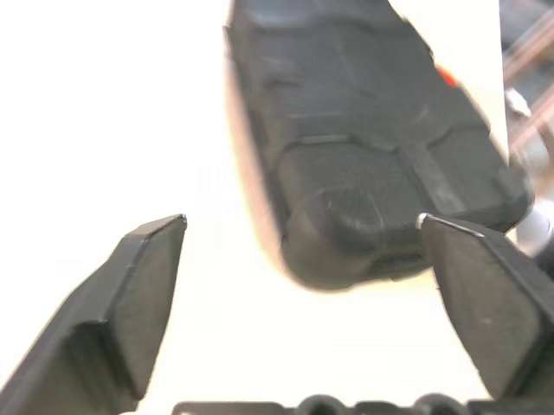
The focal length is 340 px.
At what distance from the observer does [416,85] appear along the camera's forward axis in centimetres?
22.4

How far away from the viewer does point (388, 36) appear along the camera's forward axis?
0.814 feet

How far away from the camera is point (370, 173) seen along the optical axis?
177mm

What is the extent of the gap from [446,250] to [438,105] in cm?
15.9

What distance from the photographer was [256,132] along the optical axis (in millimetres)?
204

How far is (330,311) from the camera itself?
6.47 inches

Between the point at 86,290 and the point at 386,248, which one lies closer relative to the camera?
the point at 86,290

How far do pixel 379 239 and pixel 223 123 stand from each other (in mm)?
114

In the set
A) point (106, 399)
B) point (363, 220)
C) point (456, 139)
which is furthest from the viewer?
point (456, 139)

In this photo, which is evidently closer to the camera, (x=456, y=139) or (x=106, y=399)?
(x=106, y=399)

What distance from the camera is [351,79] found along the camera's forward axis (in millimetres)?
216

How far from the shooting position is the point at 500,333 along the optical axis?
0.222 ft

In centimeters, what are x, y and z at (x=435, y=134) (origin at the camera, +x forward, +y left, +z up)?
(20.1, -9.3, 4.3)

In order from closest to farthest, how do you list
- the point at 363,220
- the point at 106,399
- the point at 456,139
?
the point at 106,399, the point at 363,220, the point at 456,139

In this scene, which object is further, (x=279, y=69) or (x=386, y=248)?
(x=279, y=69)

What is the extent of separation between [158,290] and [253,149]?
0.445 ft

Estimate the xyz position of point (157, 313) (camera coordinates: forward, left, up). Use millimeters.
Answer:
(78, 27, -24)

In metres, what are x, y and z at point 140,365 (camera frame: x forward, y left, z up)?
(0.069, 0.028, -0.032)

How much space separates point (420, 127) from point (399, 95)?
0.091 ft

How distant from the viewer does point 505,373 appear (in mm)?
66

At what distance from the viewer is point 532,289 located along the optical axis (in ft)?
0.20

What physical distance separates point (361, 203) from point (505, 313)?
102 mm

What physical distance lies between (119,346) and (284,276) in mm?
114
